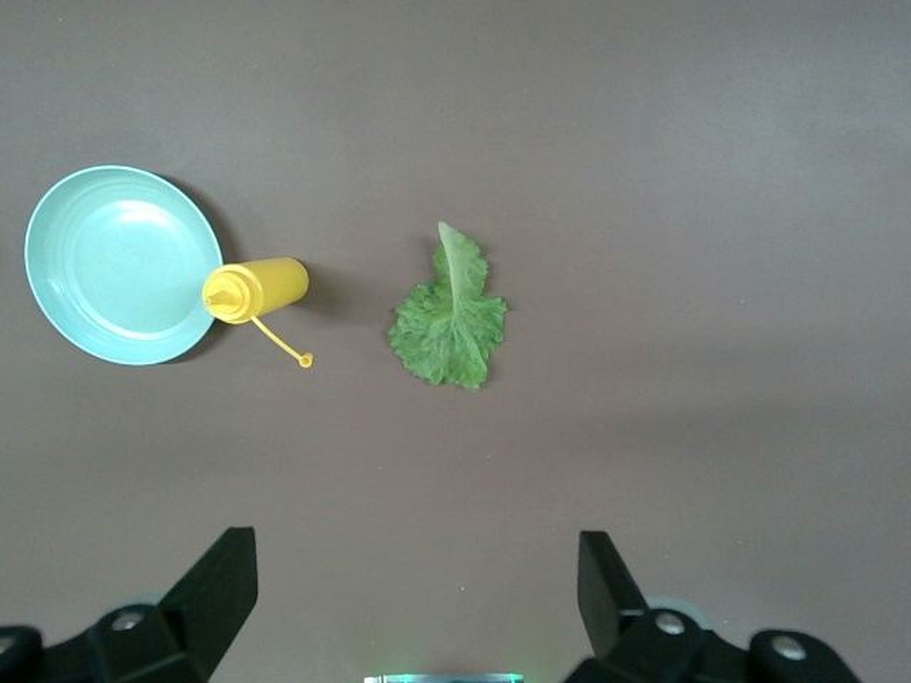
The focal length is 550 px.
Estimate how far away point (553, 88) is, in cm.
53.2
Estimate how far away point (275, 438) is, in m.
0.610
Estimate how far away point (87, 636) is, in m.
0.103
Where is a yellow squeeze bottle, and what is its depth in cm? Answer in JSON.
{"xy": [264, 288], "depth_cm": 44.8}
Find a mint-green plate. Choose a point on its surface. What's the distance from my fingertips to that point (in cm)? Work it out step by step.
Where the fingertips would meet: at (422, 544), depth ≈ 16.4 cm
Mint-green plate: at (121, 263), depth ≈ 56.7 cm
Forward = object depth − fingertip depth = 56.7 − 16.4 = 40.3 cm
Right of the fingertips ≈ -33.9 cm
Down from the fingertips ≈ -14.3 cm
Total distance = √(forward² + right² + down²) = √(40.3² + (-33.9)² + (-14.3)²) = 54.6 cm
